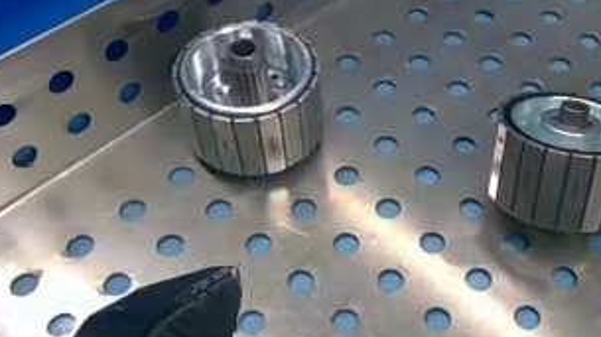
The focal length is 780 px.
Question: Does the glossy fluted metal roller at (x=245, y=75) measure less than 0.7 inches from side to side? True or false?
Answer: False.

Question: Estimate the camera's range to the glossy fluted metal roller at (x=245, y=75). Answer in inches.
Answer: 8.4 inches.

